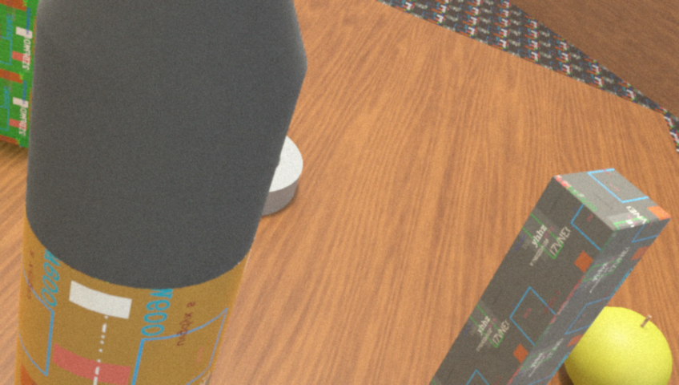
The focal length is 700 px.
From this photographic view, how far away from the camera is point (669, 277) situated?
0.66m

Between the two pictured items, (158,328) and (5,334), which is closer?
(158,328)

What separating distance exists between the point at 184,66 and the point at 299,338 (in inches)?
11.44

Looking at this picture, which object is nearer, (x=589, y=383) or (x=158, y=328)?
(x=158, y=328)

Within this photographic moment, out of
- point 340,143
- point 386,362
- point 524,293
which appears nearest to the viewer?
point 524,293

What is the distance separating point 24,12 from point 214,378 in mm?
270

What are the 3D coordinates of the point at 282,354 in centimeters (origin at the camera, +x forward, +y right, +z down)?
(44.0, -3.6, 10.3)

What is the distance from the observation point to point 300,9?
2.972ft

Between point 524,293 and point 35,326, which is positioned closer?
point 35,326

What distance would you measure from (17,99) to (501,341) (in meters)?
0.37

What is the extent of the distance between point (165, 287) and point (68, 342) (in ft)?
0.16

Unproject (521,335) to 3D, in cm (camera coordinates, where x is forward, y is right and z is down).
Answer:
(34.0, 8.9, 7.0)

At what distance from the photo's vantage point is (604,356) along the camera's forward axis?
0.46 metres

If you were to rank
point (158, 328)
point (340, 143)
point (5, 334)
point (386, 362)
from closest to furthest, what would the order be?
1. point (158, 328)
2. point (5, 334)
3. point (386, 362)
4. point (340, 143)

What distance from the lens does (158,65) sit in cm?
19.5

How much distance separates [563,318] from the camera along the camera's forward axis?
33.1 centimetres

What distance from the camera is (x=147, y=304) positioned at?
246 millimetres

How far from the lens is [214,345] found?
294mm

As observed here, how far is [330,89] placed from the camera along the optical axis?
2.464 feet

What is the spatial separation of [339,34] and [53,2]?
0.69 metres

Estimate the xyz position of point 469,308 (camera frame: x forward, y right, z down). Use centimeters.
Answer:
(53.2, 10.0, 8.9)

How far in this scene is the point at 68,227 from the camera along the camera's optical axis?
0.23 metres

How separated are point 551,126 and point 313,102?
0.32 metres
